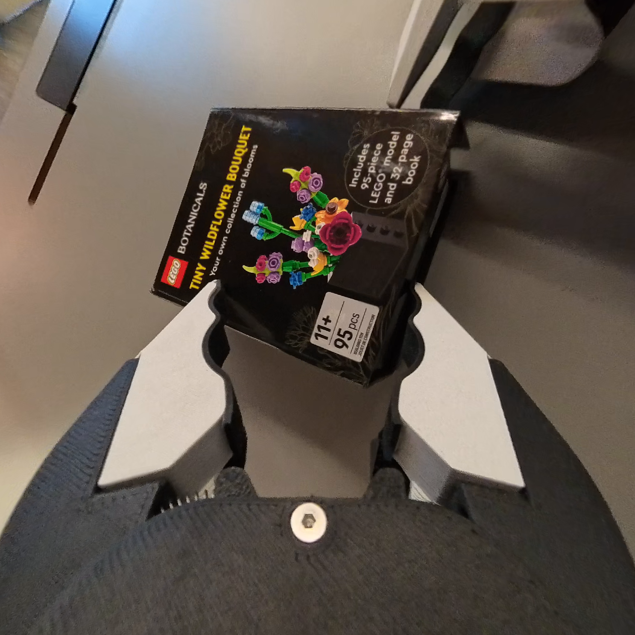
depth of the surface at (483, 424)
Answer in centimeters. 7.1 centimeters
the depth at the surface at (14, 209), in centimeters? 37.6 centimeters
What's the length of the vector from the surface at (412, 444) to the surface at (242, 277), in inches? 4.2 inches
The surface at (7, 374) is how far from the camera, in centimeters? 41.1 centimeters
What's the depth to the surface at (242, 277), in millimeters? 145 millimeters
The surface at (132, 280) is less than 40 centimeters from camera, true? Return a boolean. true
